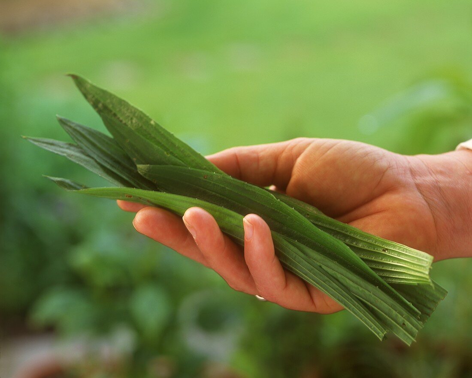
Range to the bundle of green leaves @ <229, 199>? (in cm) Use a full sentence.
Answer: The camera is separated from the bundle of green leaves @ <229, 199> by 40.9 centimeters.
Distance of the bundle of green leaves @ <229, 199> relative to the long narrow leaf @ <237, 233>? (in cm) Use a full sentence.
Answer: The long narrow leaf @ <237, 233> and the bundle of green leaves @ <229, 199> sit about 2.6 centimeters from each other.
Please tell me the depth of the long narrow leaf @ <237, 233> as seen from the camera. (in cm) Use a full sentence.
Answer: From the viewpoint of this photo, the long narrow leaf @ <237, 233> is 39.0 centimeters away.
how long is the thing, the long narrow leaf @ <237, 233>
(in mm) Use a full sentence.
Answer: Physically, the long narrow leaf @ <237, 233> is about 188 millimeters in length.
